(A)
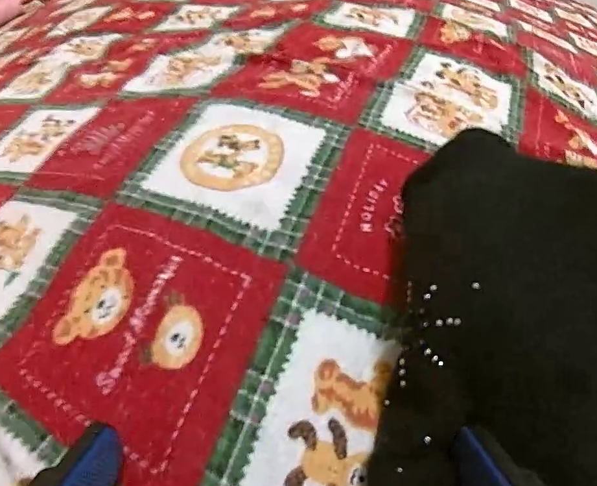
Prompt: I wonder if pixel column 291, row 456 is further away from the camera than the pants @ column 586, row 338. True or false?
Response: true

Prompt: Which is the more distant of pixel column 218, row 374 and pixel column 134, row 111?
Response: pixel column 134, row 111

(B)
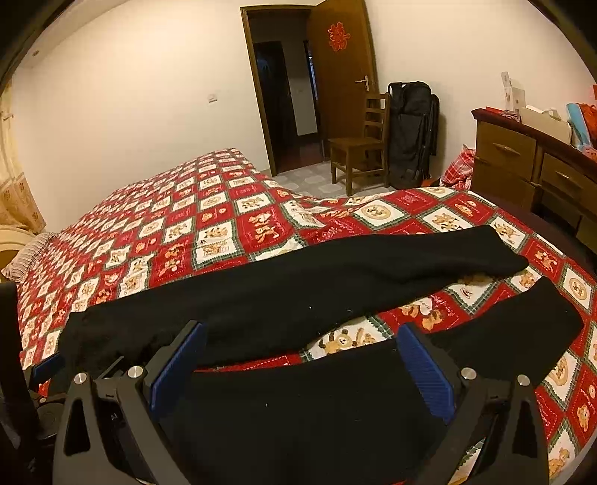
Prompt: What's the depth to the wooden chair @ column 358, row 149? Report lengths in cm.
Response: 161.5

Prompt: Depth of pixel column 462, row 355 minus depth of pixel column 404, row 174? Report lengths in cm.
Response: -142.0

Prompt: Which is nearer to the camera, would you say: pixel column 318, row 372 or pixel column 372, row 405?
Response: pixel column 372, row 405

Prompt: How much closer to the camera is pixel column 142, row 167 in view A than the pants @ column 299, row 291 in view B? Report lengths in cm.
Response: 7.7

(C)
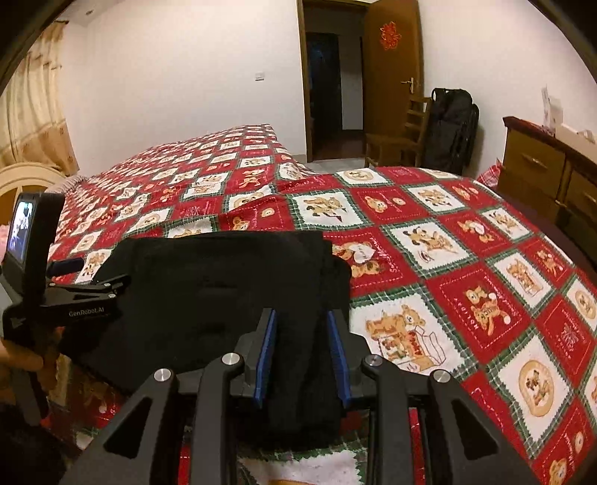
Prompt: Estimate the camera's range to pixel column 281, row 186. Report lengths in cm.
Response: 35.4

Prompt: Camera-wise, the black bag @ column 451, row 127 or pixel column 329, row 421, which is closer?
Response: pixel column 329, row 421

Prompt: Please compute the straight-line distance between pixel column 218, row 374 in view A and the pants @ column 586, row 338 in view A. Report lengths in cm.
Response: 10.9

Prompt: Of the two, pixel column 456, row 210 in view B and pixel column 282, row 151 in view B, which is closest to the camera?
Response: pixel column 456, row 210 in view B

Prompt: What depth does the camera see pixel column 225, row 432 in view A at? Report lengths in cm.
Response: 10.7

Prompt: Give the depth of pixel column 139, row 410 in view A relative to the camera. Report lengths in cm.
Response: 10.9

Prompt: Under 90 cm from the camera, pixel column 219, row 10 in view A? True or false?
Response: true

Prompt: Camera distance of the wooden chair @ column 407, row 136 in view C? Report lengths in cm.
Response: 166.9

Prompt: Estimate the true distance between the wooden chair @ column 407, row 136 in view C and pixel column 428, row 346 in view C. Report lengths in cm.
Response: 208.4

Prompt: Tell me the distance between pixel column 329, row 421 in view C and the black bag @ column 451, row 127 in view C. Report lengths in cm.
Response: 176.2

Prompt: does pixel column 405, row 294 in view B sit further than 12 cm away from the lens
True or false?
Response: true

